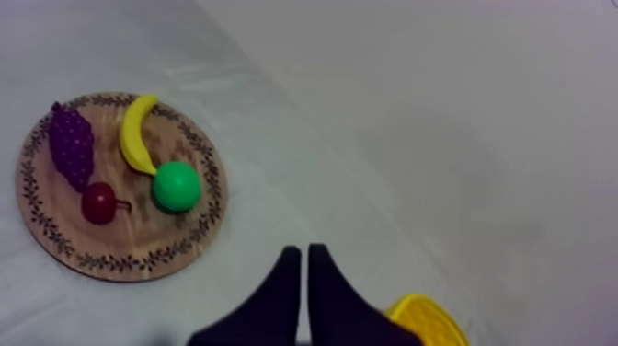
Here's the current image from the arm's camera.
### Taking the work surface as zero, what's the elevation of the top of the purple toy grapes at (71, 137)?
5.1 cm

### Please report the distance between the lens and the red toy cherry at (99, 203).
37.6 cm

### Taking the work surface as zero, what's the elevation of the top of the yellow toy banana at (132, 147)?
3.9 cm

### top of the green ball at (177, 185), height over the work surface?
6.1 cm

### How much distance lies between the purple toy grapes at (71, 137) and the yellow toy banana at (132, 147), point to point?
9.5 cm

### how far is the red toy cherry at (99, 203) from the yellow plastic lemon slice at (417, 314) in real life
46.7 cm

